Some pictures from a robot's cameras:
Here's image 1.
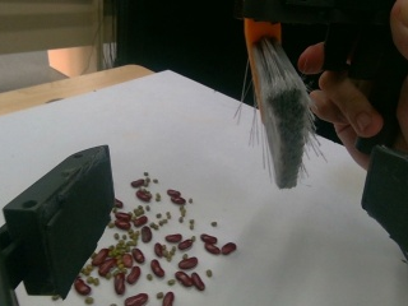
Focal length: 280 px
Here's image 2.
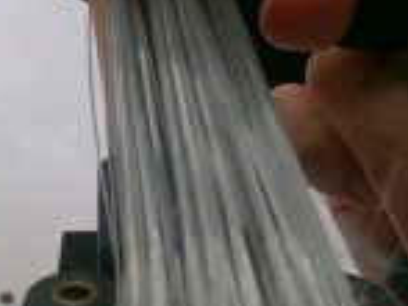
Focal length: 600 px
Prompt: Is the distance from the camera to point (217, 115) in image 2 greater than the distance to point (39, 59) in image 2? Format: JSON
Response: {"estimate": false}

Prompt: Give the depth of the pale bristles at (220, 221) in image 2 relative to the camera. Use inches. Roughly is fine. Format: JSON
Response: {"estimate_in": 3}

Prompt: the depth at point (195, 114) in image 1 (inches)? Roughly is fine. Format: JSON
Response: {"estimate_in": 19}

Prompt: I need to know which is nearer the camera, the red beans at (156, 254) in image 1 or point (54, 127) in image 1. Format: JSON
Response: {"estimate": "red beans at (156, 254) in image 1"}

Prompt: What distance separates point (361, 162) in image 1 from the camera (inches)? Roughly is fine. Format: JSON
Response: {"estimate_in": 9}

